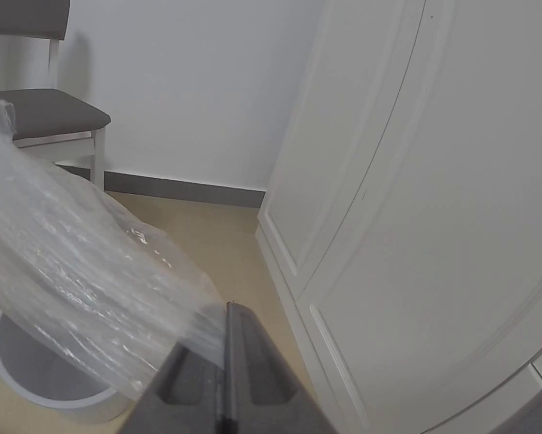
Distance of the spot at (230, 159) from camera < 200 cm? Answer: Yes.
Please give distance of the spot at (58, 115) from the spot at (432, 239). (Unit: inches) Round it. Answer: 27 in.
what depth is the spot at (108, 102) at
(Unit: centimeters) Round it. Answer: 71 cm.
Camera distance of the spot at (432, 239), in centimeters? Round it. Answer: 36 cm.
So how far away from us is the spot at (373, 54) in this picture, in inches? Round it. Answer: 18 in.
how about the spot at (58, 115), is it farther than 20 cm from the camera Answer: Yes.
